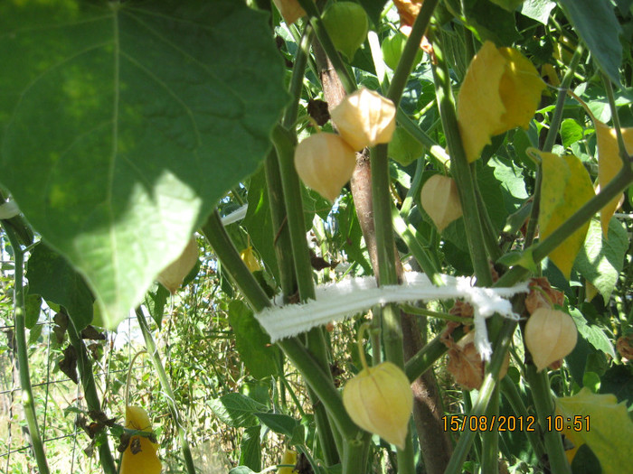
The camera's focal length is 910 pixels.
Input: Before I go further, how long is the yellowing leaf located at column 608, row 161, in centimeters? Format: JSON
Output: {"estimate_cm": 8}
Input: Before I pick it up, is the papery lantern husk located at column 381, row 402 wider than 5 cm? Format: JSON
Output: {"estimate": false}
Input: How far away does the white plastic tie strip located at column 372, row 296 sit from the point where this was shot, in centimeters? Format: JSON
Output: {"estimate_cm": 46}
